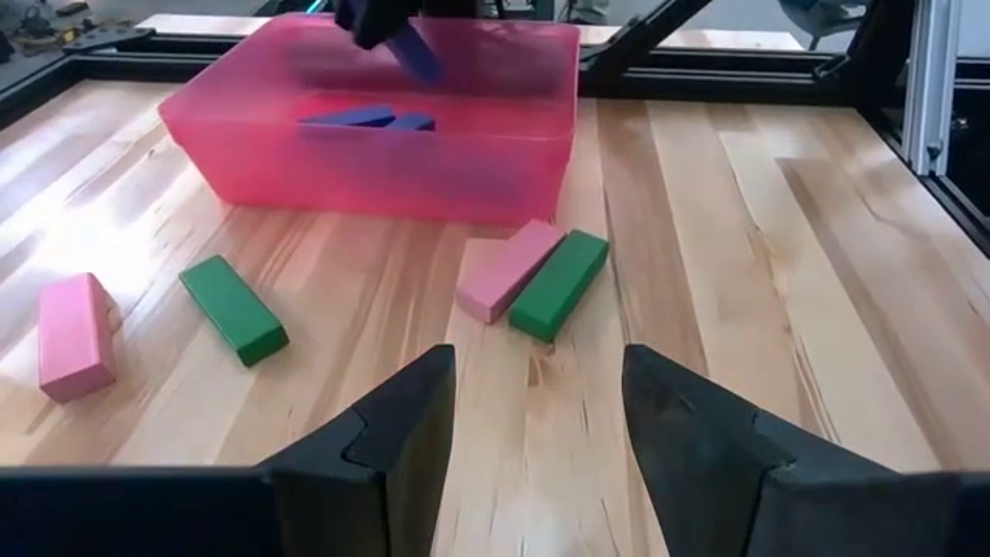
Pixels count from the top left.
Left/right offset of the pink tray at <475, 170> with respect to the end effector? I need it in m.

Roughly 0.024 m to the left for the pink tray at <475, 170>.

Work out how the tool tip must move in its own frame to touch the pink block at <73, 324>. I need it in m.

Using the gripper's own axes, the move from the fingertips to the pink block at <73, 324> is 0.225 m to the left, 0.049 m down and 0.130 m forward.

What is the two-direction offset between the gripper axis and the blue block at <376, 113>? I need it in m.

The sideways and vertical offset from the gripper's axis to the blue block at <376, 113> is 0.108 m to the left and 0.046 m up.

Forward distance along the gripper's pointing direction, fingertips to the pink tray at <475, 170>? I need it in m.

0.203 m forward.

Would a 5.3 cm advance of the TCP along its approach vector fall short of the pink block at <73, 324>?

yes

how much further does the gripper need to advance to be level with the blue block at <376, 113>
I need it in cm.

Close to 32.4 cm.

